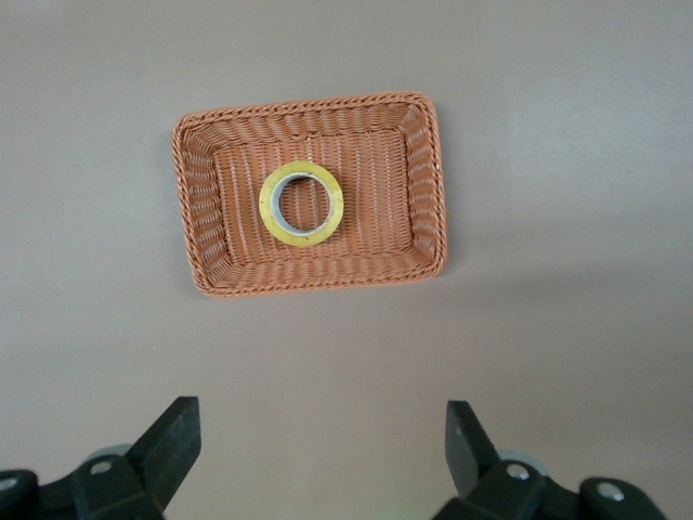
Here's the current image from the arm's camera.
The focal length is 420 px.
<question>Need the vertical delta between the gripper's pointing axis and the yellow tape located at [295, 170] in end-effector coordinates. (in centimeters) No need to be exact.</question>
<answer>Up: 15 centimeters</answer>
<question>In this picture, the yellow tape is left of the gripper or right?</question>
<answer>Left</answer>
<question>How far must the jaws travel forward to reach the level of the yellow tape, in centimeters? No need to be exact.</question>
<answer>Approx. 40 centimeters</answer>
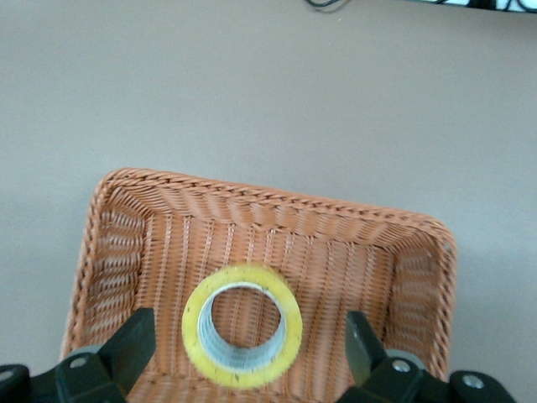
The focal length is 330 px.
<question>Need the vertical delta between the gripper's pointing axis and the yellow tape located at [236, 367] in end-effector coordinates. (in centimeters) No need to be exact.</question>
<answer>Down: 10 centimeters</answer>
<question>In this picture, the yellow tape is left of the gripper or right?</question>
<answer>Left</answer>
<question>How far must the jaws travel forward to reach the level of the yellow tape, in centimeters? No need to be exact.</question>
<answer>Approx. 13 centimeters</answer>
